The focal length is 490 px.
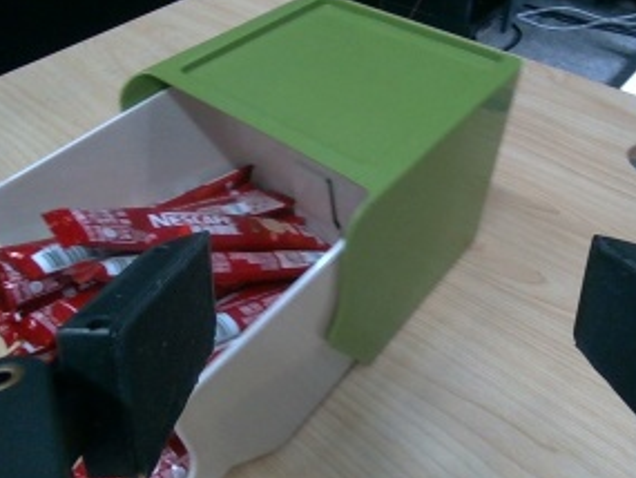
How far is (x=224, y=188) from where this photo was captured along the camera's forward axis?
11.36 inches

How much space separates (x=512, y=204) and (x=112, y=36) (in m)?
0.470

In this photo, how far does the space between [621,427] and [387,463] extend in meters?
0.121

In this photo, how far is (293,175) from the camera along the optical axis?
0.273 metres

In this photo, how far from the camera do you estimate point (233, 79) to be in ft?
0.768

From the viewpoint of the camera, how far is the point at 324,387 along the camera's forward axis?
243 mm

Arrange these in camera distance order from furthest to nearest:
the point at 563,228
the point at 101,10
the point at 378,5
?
the point at 378,5 > the point at 101,10 > the point at 563,228

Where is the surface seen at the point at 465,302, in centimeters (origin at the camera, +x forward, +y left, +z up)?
(29.0, -9.0, -3.9)

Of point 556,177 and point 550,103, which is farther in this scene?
point 550,103

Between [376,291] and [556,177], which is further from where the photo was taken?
[556,177]

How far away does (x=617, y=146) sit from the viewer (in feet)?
1.243

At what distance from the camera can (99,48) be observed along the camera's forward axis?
0.539 metres

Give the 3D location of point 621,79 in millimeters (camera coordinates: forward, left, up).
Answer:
(1507, -984, 518)

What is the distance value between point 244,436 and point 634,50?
1964 millimetres

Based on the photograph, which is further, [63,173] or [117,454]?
[63,173]

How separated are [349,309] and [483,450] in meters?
0.105

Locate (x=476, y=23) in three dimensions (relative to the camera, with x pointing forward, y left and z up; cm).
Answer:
(163.7, -54.7, 74.2)

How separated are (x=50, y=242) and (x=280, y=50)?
142 mm

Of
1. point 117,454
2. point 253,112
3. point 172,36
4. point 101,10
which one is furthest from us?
point 101,10

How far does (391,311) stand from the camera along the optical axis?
0.821ft

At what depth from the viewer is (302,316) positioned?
178mm

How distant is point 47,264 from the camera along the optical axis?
19.0 centimetres

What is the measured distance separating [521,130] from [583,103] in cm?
7.5
